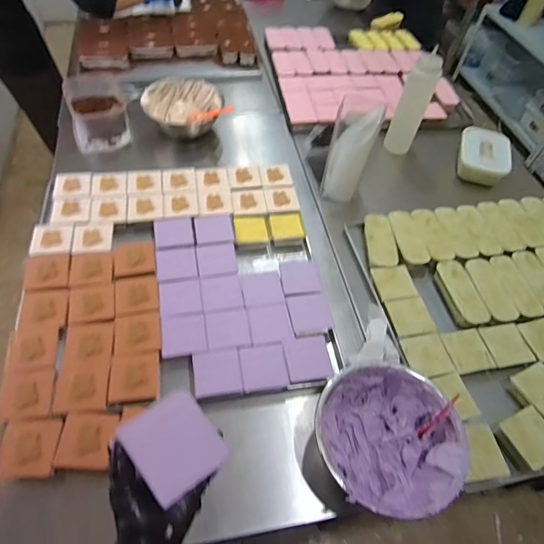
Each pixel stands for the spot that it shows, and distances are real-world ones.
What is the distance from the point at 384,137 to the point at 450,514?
45.97 inches

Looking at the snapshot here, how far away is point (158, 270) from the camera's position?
816 millimetres

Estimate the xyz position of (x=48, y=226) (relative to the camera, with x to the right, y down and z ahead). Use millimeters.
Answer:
(-482, -96, 847)

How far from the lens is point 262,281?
0.824 m

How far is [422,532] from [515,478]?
706mm

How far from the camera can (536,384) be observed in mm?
734

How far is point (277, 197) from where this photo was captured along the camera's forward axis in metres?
0.965

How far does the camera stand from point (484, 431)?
0.660 metres

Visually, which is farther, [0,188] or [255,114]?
[0,188]

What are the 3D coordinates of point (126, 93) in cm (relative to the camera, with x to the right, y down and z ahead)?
(-44.0, -53.7, 120.9)

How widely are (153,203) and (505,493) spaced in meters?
1.387

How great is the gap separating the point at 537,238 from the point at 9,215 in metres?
1.999

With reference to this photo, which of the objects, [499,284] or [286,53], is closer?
[499,284]

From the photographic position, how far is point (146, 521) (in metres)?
0.364

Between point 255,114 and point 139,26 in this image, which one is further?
point 139,26

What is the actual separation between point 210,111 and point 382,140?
497 millimetres

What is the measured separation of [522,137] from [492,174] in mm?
1433

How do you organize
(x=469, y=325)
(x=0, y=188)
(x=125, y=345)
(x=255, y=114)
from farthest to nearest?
(x=0, y=188)
(x=255, y=114)
(x=469, y=325)
(x=125, y=345)

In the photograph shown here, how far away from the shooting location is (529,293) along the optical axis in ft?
2.742

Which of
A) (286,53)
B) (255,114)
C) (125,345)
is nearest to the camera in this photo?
(125,345)

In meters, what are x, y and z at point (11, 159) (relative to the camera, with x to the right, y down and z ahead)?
(-1.294, -0.557, 1.960)

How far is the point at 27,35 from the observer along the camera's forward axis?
4.757 feet

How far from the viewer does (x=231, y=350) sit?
723mm
